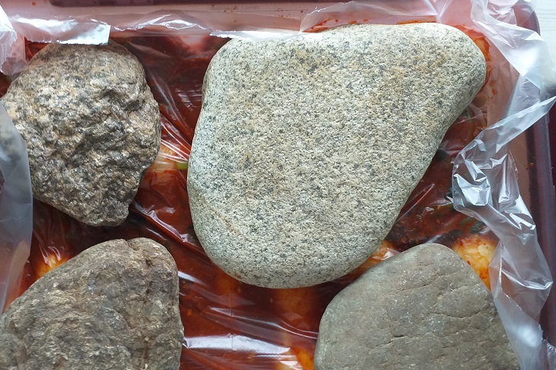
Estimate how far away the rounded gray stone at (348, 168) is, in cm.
33.6
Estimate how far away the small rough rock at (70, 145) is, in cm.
34.6
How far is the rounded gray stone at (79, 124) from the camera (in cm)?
34.6
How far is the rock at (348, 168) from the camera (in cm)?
33.6
